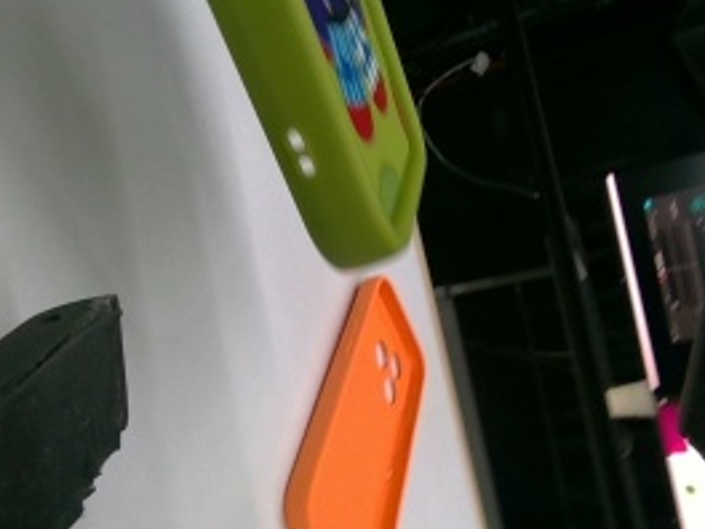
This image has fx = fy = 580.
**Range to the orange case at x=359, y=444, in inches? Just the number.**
10.6

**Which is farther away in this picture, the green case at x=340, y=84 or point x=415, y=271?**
point x=415, y=271

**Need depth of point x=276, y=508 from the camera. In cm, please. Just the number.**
20.1

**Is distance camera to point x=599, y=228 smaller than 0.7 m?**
no

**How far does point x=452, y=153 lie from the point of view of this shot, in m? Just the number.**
1.499

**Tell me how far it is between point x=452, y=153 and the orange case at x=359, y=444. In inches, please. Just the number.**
51.5

